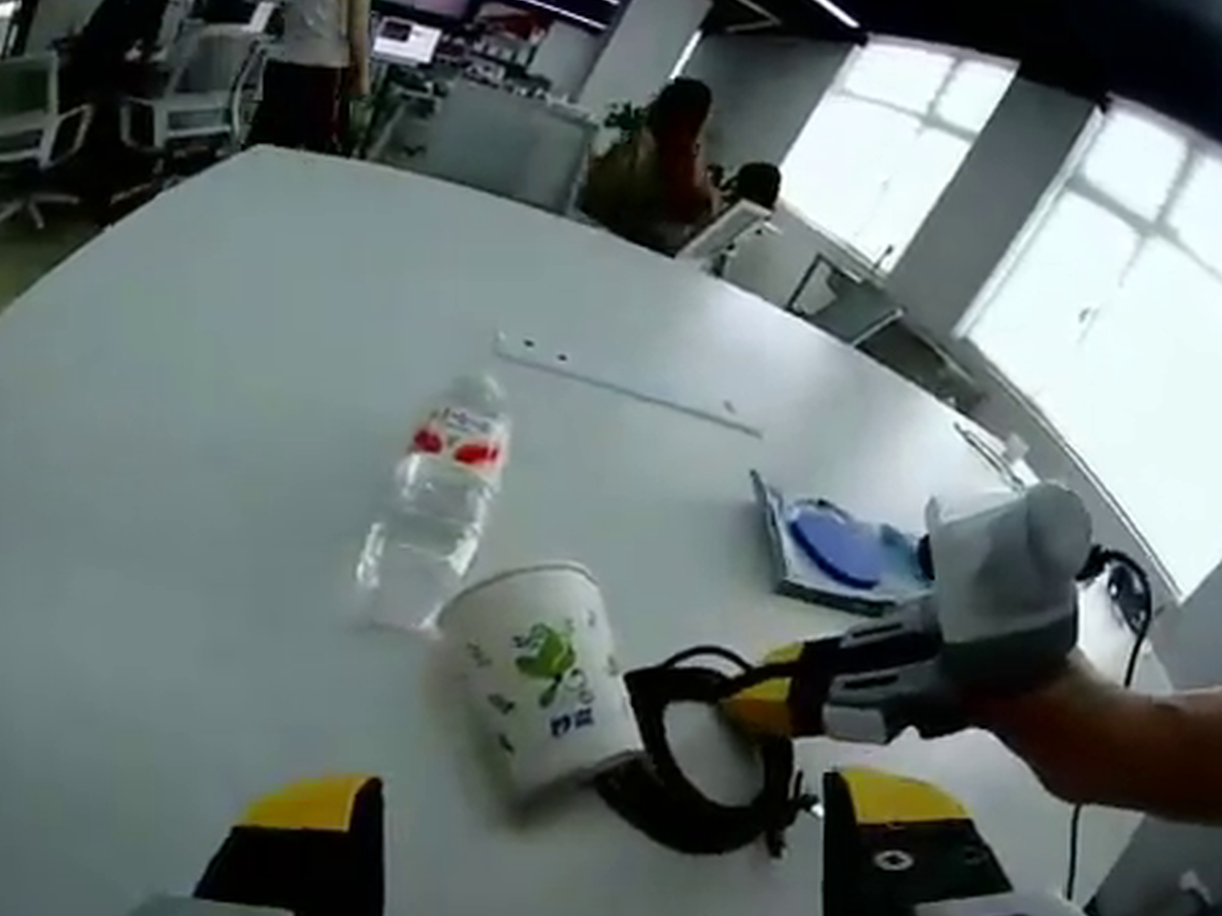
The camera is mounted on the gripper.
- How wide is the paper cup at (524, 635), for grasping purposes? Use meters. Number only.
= 0.062
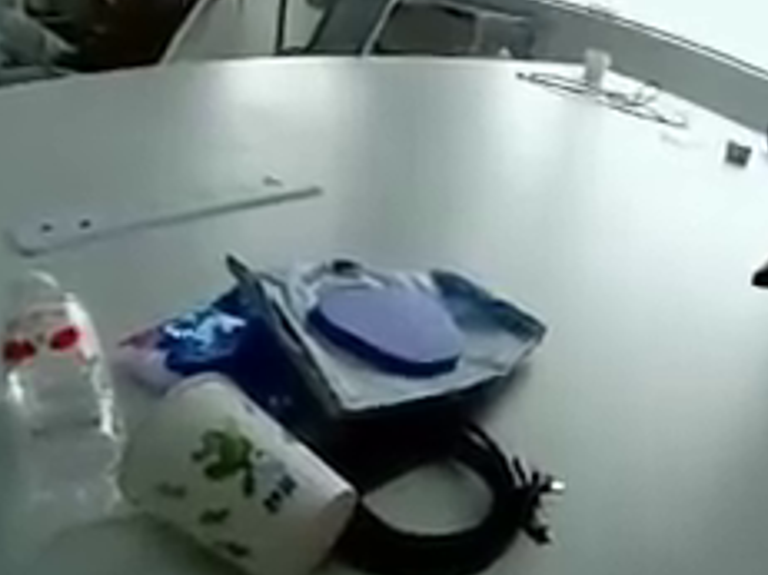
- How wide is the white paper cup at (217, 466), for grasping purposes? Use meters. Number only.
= 0.057
